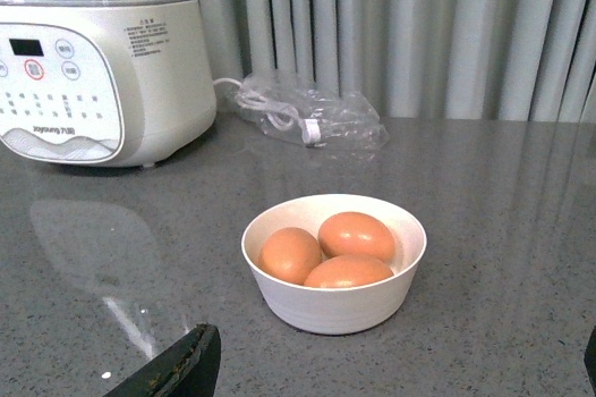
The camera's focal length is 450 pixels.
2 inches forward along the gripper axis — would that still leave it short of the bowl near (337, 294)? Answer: Yes.
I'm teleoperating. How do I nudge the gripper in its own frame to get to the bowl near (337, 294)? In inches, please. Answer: left by 0.8, down by 3.2, forward by 4.8
